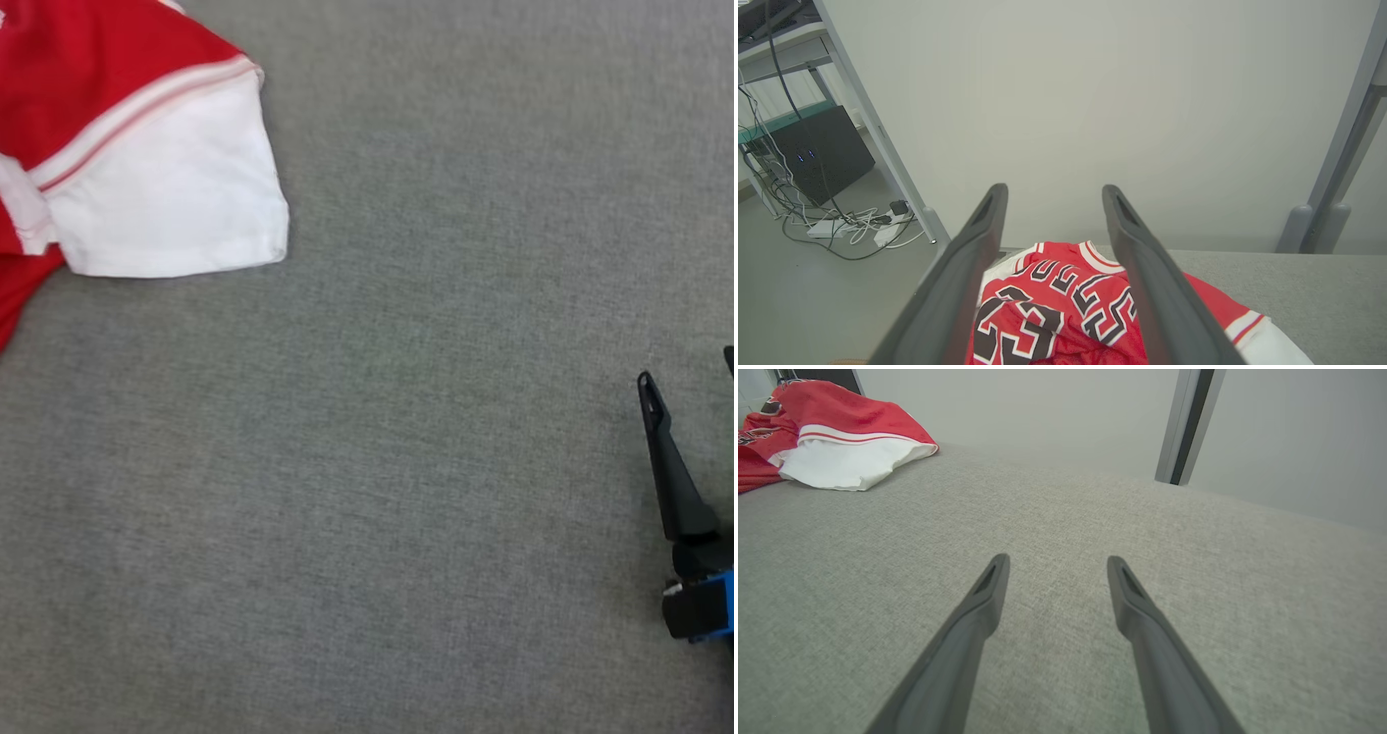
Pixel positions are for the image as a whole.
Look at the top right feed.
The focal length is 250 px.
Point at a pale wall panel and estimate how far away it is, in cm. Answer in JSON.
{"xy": [1093, 101], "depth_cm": 51.8}
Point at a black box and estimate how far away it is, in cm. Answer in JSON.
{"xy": [813, 152], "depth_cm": 141.6}
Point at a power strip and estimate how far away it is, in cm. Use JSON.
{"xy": [888, 234], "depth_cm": 134.9}
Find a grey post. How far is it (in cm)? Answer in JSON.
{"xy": [1337, 177], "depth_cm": 49.3}
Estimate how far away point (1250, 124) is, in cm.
47.2
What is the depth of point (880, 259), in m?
1.201
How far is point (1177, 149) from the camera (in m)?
0.530
